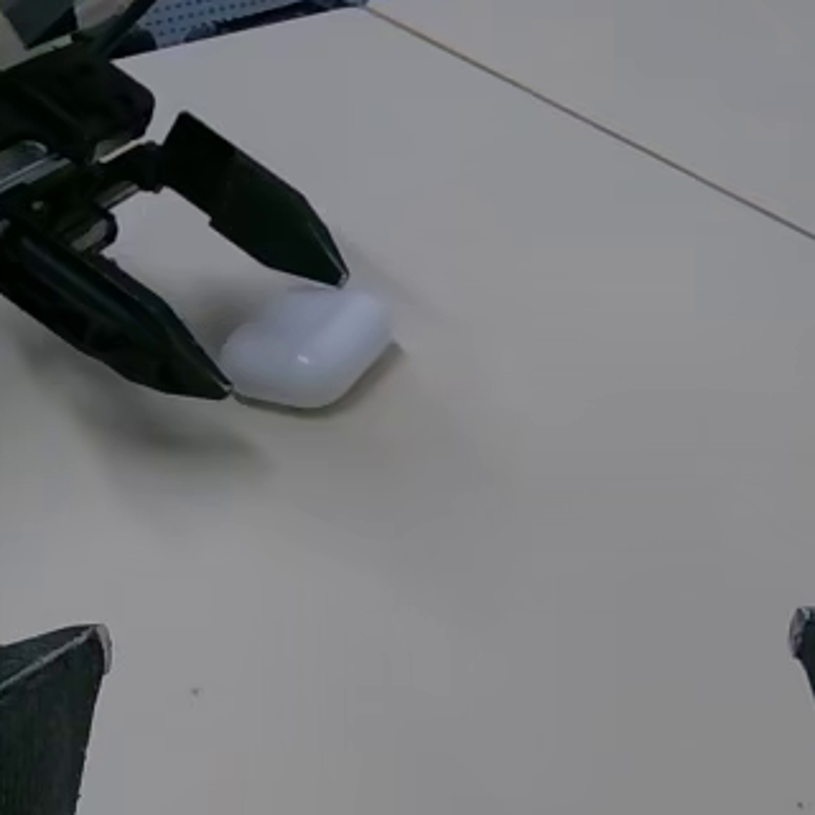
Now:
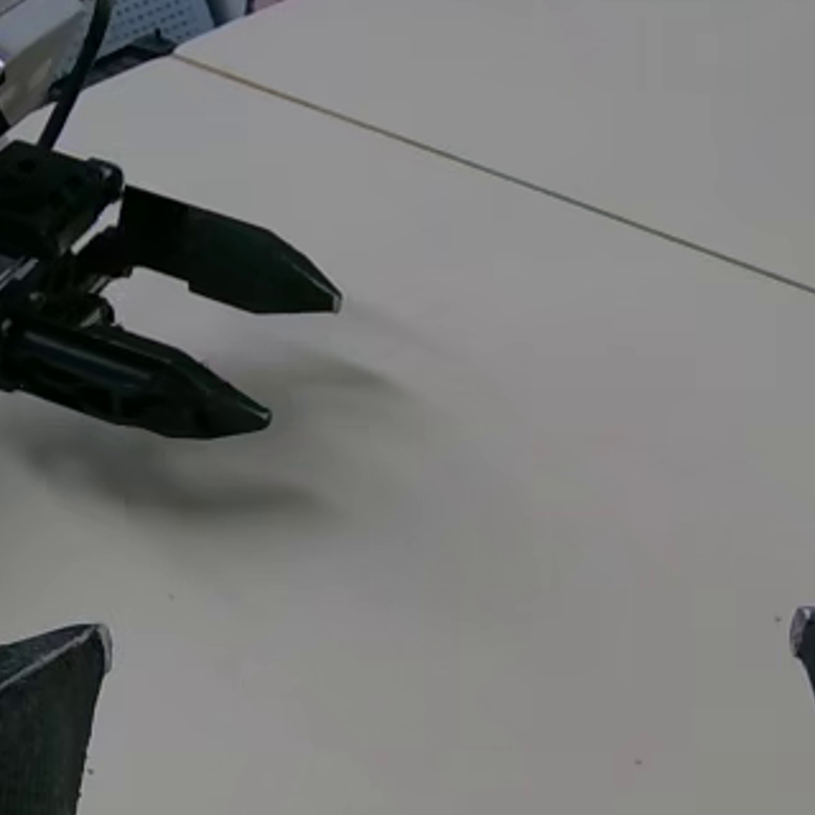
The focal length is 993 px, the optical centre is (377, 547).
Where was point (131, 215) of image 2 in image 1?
moved
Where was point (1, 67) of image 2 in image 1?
moved
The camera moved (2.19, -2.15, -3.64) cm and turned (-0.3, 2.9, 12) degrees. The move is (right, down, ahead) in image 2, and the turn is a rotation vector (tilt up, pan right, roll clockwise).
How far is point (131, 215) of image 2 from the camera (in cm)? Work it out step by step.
In image 1: it moved, so can't triangulate
Depth ≈ 30.9 cm
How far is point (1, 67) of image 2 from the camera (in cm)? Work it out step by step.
In image 1: it moved, so can't triangulate
Depth ≈ 22.8 cm
